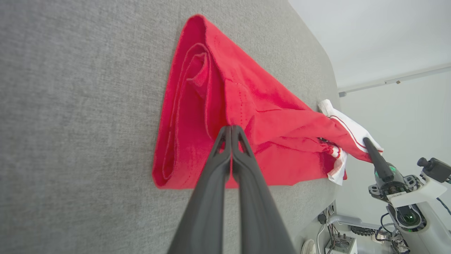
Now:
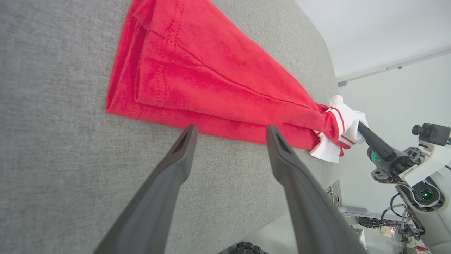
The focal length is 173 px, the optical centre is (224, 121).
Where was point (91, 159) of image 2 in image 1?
[137, 234]
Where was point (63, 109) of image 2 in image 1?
[115, 192]
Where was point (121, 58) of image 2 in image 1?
[164, 132]
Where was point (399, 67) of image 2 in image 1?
[398, 82]
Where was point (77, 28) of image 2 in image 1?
[124, 107]
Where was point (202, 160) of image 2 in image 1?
[228, 211]
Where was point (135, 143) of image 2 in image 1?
[174, 209]
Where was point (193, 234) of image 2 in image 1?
out of view
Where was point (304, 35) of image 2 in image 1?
[313, 61]
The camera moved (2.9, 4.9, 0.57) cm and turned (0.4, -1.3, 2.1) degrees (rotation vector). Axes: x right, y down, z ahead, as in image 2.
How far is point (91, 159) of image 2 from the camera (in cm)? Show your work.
Match in image 1: (137, 234)
Lens distortion: small
Without the rotation = (137, 234) rotated by (-0.4, 1.3, -2.1) degrees = (146, 238)
Disparity in y = 238 - 159 = 79 px
Pixels from centre = 238 - 121 = 117 px
Depth = (focal length * move down - pixels from centre * move ahead) / disparity = (173 * 4.9 - 117 * 0.57) / 79 = (847.7 - 66.69) / 79 = 781.01 / 79 = 9.9 cm
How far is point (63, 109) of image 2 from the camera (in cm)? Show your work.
Match in image 1: (115, 192)
Lens distortion: too large to triangulate
Depth by eye ≈ 8.9 cm
